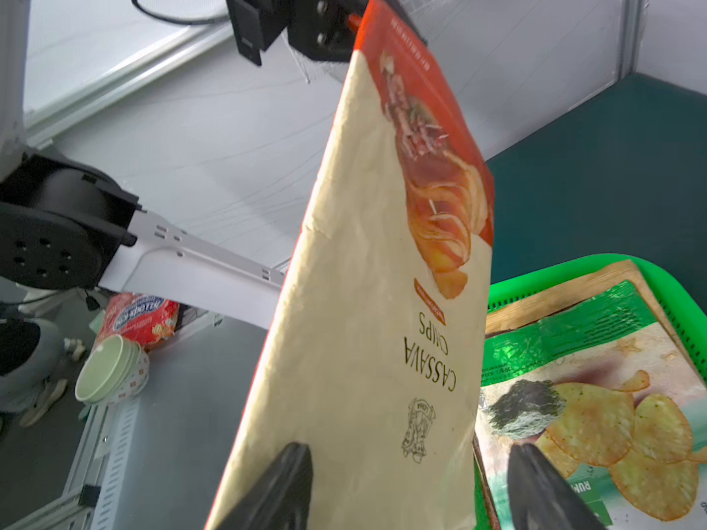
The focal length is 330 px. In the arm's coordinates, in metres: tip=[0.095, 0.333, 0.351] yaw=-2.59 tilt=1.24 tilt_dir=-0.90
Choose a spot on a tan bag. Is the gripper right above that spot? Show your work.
Tan bag: at (367, 383)
Going straight down, the gripper lands at: (470, 529)
Gap right in the image ~ -0.014 m
Gap up in the image ~ 0.026 m
Image right, in the arm's axes = (cos(yaw), sin(yaw)) = (cos(-2.59), sin(-2.59)) = (-0.852, -0.524)
Image up, in the arm's axes = (-sin(yaw), cos(yaw)) = (0.524, -0.852)
Move = gap right * image right + gap up * image up = -0.014 * (-0.852, -0.524) + 0.026 * (0.524, -0.852) = (0.026, -0.015) m
Target = tip + move = (0.095, 0.333) + (0.026, -0.015) = (0.121, 0.318) m
Distance to move = sqrt(0.026**2 + (-0.015)**2) = 0.030 m
Lined up (within 0.02 m)? 0.030 >= 0.02, so no
